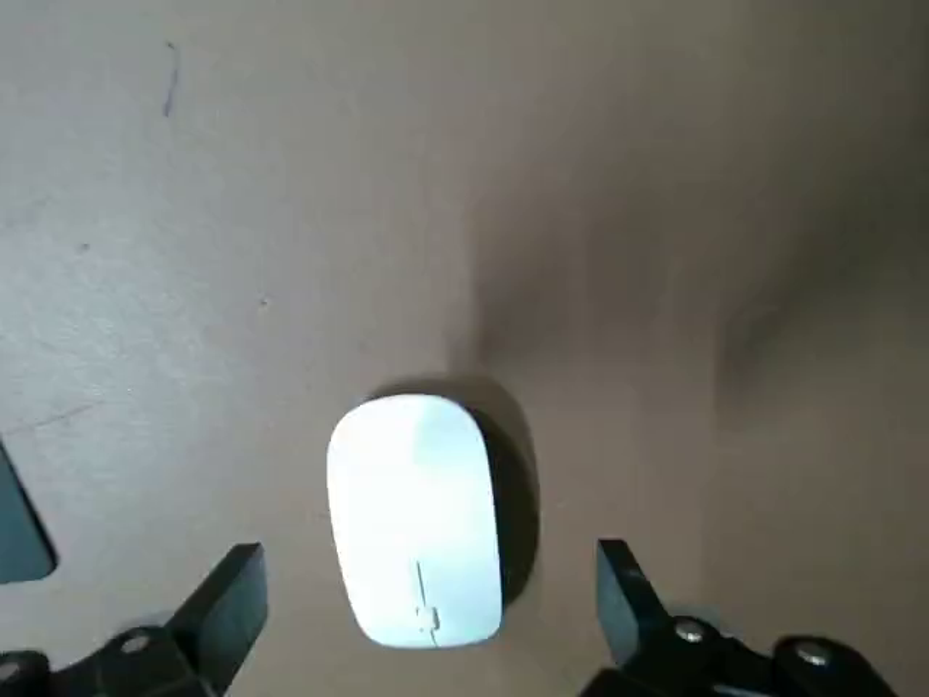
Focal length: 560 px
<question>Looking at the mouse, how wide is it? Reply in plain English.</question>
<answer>To fit around the mouse, the fingers should spread 0.060 m.</answer>
